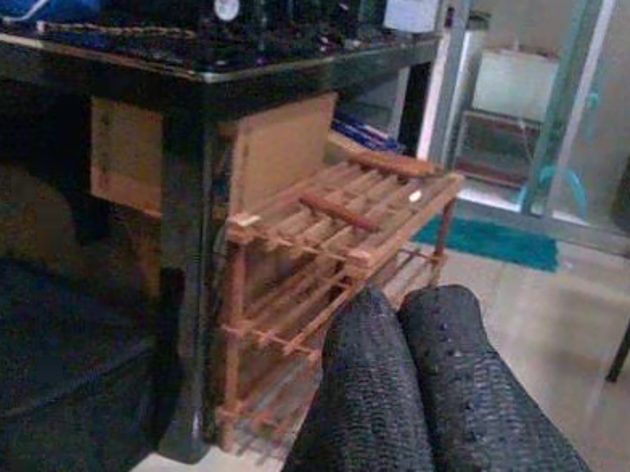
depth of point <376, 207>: 44.2 inches
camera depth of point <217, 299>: 39.8 inches
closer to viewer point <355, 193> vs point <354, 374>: point <354, 374>
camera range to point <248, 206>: 41.6 inches
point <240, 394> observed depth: 44.7 inches
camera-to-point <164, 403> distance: 41.7 inches
